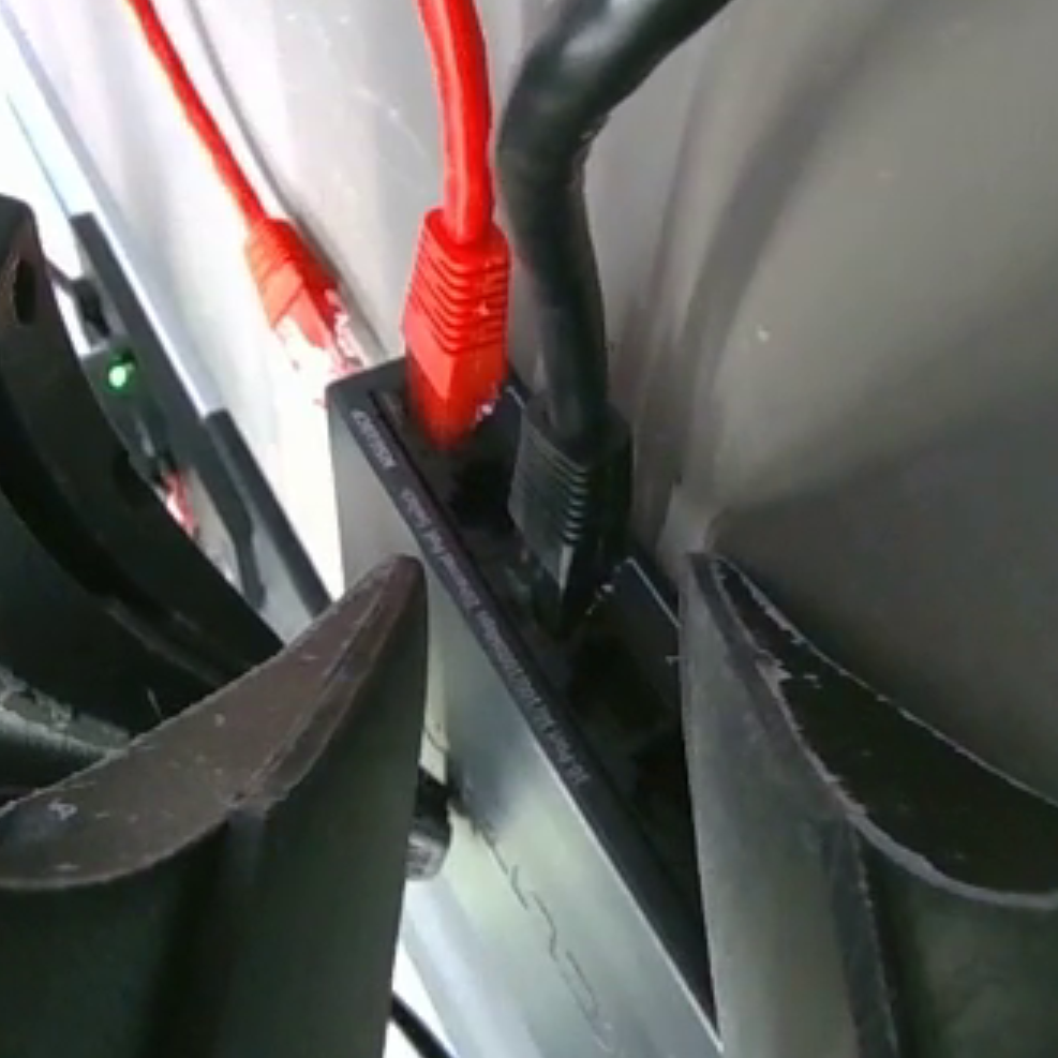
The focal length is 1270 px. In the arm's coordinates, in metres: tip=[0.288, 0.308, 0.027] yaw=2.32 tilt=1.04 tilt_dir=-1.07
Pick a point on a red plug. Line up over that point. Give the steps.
Red plug: pixel (451, 326)
Going straight down, the gripper lands at: (553, 580)
Offset right in the picture ≈ -0.026 m
Offset up in the picture ≈ 0.021 m
Picture right, in the arm's axes = (cos(yaw), sin(yaw)) = (cos(2.32), sin(2.32)) = (-0.681, 0.732)
Picture up, in the arm's axes = (-sin(yaw), cos(yaw)) = (-0.732, -0.681)
Move = offset right × picture right + offset up × picture up = -0.026 × (-0.681, 0.732) + 0.021 × (-0.732, -0.681) = (0.002, -0.033) m
New position = tip + move = (0.288, 0.308) + (0.002, -0.033) = (0.290, 0.275) m
Length of the move = √(0.002² + (-0.033)²) = 0.033 m
Lined up to begin with (within 0.02 m)? 0.033 ≥ 0.02, so no
